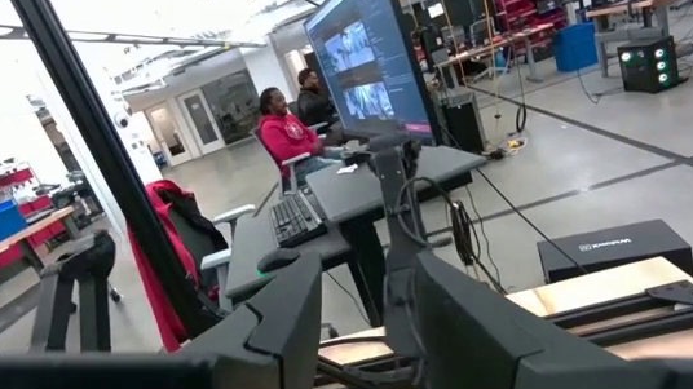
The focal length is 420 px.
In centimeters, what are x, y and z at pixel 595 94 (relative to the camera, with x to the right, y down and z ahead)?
(282.9, -113.4, 489.7)

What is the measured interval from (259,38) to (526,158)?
3528 mm

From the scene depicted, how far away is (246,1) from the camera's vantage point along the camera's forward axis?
5.079m

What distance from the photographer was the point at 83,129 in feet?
1.806

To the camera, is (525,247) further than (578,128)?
No

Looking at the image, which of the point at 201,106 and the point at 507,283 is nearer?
the point at 507,283

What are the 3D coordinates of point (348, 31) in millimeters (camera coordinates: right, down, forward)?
(4, -431, 1117)

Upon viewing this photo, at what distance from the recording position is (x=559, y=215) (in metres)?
2.767

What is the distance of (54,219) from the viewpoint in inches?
130.35

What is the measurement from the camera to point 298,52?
5.559 metres

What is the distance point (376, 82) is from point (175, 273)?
70.7 cm

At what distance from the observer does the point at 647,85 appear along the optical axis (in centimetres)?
438.9

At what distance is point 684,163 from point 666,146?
1.143ft

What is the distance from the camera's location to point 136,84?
199.29 inches

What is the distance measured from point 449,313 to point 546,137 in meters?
4.555

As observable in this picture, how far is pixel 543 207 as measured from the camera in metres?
2.925

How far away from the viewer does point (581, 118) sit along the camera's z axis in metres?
4.327

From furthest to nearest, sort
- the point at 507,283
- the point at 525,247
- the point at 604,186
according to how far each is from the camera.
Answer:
the point at 604,186
the point at 525,247
the point at 507,283

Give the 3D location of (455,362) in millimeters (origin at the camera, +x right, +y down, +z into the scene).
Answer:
(20, 31, 79)

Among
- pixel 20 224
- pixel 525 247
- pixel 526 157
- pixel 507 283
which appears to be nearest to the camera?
pixel 507 283

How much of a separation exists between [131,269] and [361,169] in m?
4.035

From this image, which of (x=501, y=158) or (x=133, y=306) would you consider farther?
(x=501, y=158)

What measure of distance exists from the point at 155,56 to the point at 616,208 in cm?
502.5
